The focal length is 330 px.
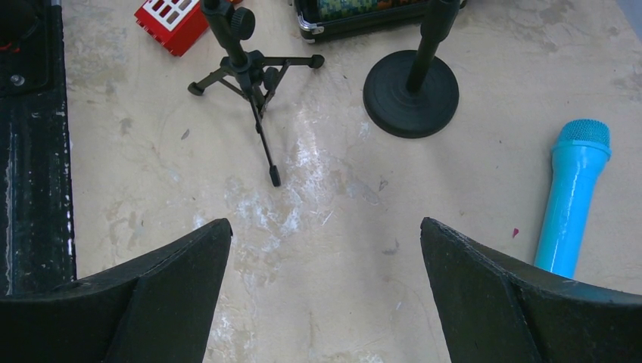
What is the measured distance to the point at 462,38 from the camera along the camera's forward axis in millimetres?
406

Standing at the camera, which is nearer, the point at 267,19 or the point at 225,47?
the point at 225,47

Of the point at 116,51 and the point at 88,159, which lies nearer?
the point at 88,159

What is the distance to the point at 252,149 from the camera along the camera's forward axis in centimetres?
38.0

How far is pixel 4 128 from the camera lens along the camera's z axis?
39.4 centimetres

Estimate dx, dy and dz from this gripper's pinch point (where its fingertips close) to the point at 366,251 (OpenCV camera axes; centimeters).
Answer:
(4.3, 4.2, 19.6)

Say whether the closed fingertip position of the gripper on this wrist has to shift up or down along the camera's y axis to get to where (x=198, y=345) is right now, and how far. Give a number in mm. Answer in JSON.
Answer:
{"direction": "down", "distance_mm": 27}

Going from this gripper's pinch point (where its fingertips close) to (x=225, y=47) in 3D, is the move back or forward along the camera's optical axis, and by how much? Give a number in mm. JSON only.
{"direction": "forward", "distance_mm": 118}

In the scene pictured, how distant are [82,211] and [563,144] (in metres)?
0.53

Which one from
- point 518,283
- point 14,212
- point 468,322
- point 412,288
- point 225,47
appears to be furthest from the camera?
point 14,212

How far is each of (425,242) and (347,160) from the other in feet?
0.77

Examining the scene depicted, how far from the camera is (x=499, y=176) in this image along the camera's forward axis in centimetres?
35.9

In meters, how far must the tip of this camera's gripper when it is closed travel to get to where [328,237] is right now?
0.20

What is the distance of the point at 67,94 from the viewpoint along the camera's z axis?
411 mm

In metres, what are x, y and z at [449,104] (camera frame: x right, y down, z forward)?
(0.137, -0.091, 0.368)

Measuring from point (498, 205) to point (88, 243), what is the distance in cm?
45.0

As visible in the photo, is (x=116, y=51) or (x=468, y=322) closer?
(x=468, y=322)

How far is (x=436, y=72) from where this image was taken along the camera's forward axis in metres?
0.38

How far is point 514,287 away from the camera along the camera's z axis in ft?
0.26

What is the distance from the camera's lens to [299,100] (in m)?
0.39

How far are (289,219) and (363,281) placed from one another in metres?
0.10

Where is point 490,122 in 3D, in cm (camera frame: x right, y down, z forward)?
(18.8, -7.3, 37.6)

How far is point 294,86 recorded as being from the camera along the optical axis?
39.9 cm

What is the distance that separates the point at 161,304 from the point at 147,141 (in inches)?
14.27

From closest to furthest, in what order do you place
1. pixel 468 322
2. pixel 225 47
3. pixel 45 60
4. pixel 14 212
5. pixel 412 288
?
1. pixel 468 322
2. pixel 225 47
3. pixel 412 288
4. pixel 14 212
5. pixel 45 60

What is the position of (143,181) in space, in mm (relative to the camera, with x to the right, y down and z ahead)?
(-211, -5, 376)

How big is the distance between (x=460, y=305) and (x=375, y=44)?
37.1 centimetres
